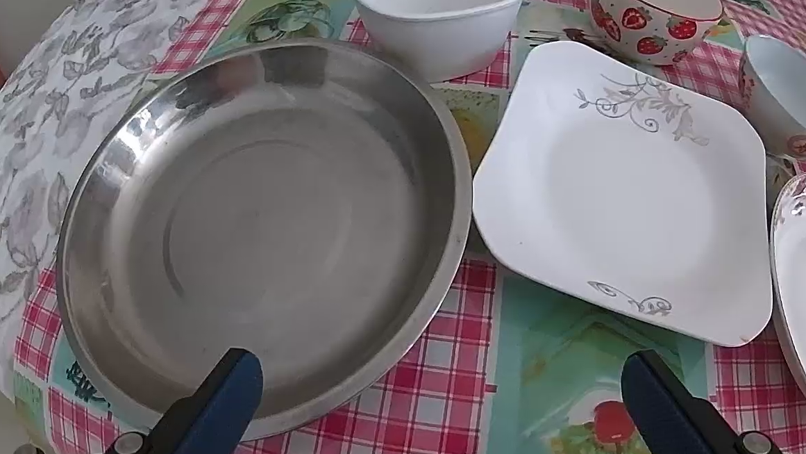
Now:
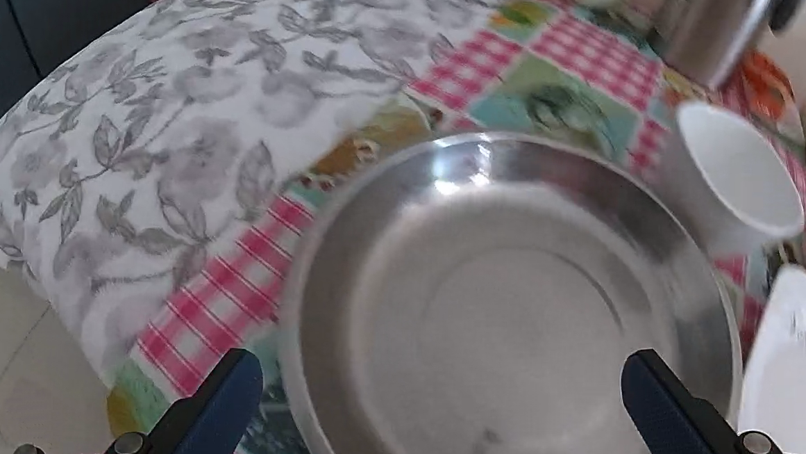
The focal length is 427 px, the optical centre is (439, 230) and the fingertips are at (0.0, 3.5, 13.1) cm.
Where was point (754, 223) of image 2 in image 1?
[443, 14]
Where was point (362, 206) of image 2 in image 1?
[98, 188]
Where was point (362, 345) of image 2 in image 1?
[124, 289]
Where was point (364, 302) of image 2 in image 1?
[117, 257]
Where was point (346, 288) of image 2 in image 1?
[103, 253]
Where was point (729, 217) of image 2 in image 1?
[412, 24]
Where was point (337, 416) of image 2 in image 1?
[111, 348]
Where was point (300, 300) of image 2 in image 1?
[65, 281]
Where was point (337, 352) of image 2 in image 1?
[109, 299]
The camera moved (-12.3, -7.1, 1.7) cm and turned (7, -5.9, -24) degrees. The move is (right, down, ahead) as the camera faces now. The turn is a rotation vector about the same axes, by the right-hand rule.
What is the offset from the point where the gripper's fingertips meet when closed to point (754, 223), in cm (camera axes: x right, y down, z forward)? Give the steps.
Match in image 1: (443, 14)
Lens distortion: too large to triangulate
Depth by eye ≈ 19.7 cm
Right of the camera ≈ 18.3 cm
Down from the camera ≈ -0.4 cm
Offset = (right, down, depth) - fingertips = (18.3, -0.4, 19.7) - (0.0, 3.5, 13.1) = (18.3, -3.9, 6.6) cm
Would closing now pinch that exact spot? no
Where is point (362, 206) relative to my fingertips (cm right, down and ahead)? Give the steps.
Match in image 1: (98, 188)
Lens distortion: too large to triangulate
Depth by eye ≈ 21.0 cm
Right of the camera = (x - centre x) * depth / focal length = (362 - 439) * 21.0 / 427 = -3.8 cm
Down from the camera = (y - centre y) * depth / focal length = (206 - 230) * 21.0 / 427 = -1.2 cm
Offset = (right, down, depth) - fingertips = (-3.8, -1.2, 21.0) - (0.0, 3.5, 13.1) = (-3.8, -4.7, 7.9) cm
Would closing now pinch that exact spot? no
